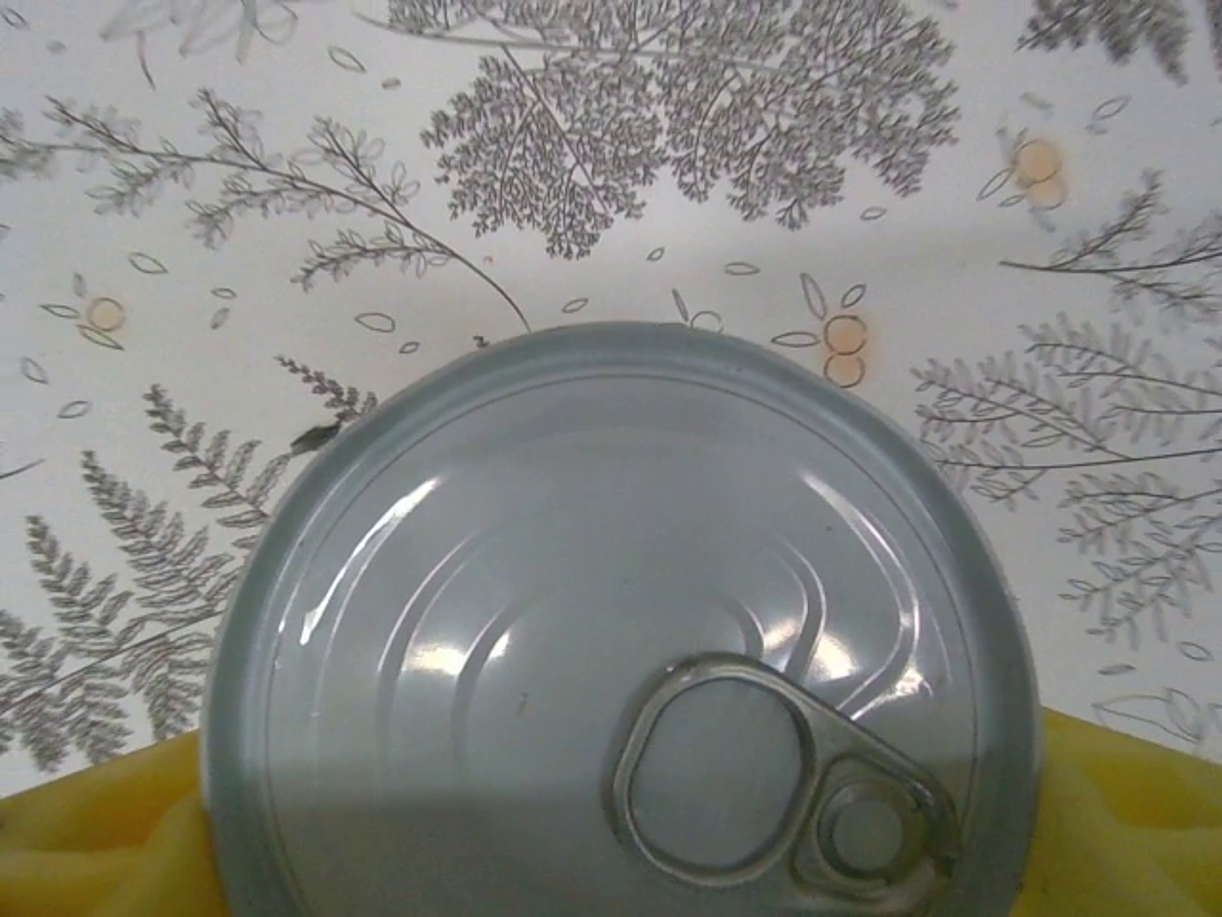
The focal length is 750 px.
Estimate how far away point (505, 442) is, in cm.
7.0
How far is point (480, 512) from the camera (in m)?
0.070
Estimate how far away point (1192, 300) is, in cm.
17.2
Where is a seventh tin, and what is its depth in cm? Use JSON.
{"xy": [621, 631], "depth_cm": 6.9}
